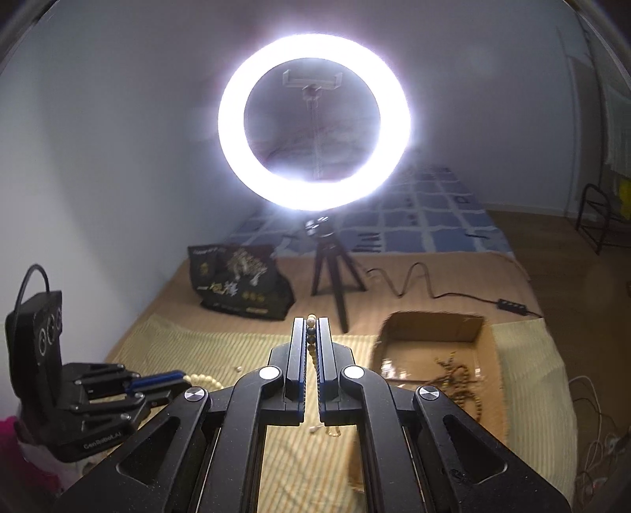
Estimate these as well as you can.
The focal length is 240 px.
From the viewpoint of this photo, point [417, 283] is 48.0 centimeters away.
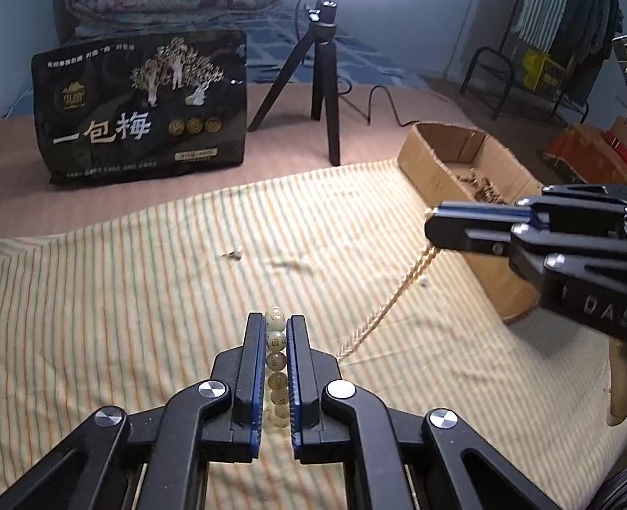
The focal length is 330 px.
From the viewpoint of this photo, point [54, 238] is 24.0 centimeters away.
